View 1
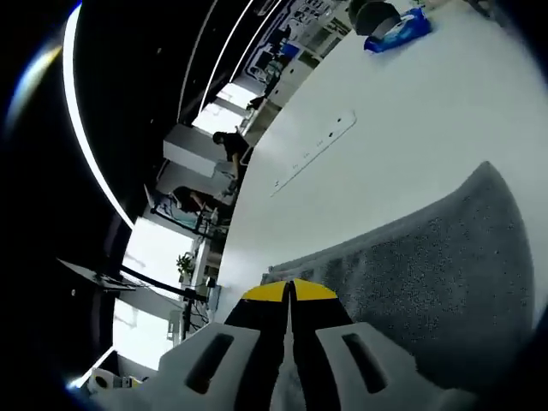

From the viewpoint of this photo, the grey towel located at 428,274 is 94 mm away.
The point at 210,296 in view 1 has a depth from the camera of 589 mm.
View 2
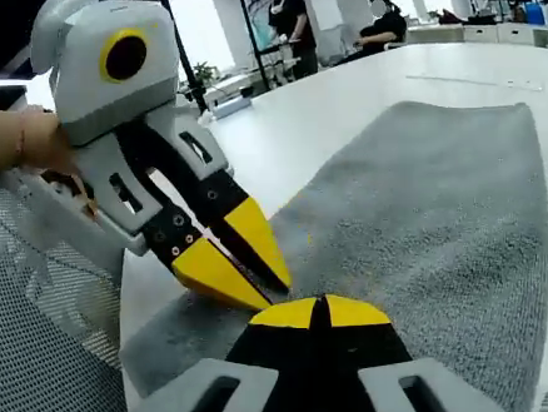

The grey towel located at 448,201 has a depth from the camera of 141 mm.
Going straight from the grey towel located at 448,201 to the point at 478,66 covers 511 mm.
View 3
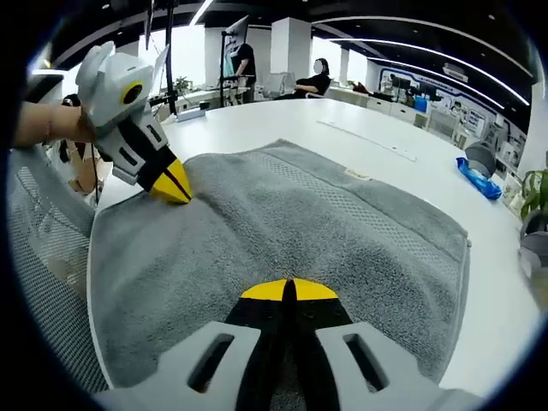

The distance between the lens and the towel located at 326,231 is 145 mm.
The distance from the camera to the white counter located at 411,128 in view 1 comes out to 155 mm.
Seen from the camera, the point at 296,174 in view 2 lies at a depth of 264 mm.
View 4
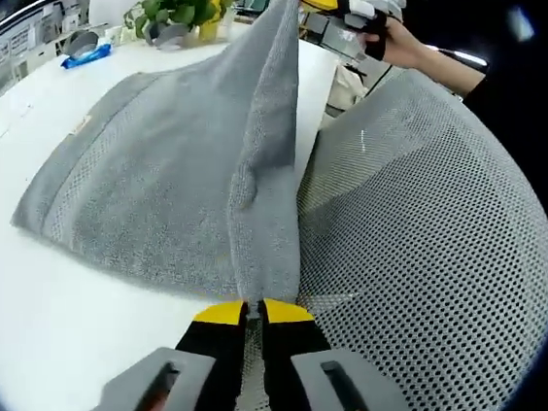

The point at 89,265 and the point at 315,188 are 240 mm apart.
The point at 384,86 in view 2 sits 430 mm from the camera.
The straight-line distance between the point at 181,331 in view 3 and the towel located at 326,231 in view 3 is 137 mm.
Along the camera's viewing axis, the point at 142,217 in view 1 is 3632 mm out.
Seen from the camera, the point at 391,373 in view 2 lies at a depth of 53 mm.
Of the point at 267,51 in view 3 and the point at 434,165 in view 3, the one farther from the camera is the point at 267,51 in view 3.
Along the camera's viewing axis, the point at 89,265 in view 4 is 107 mm out.
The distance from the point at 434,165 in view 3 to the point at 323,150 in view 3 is 288 mm.
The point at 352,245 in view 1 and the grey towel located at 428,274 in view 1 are 91 mm apart.
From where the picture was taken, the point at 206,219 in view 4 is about 166 mm away.
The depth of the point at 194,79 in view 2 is 924 mm.
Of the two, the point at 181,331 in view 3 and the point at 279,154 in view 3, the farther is the point at 279,154 in view 3.
